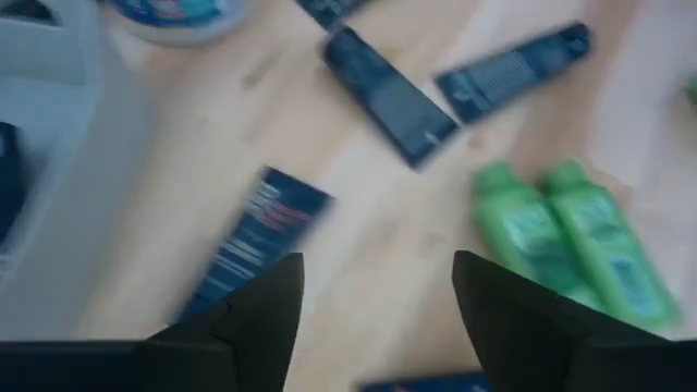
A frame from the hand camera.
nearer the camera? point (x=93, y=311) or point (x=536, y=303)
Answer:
point (x=536, y=303)
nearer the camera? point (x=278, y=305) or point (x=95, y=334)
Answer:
point (x=278, y=305)
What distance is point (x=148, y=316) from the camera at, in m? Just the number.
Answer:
0.189
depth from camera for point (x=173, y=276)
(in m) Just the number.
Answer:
0.197
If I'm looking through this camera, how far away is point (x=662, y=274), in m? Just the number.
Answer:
0.207
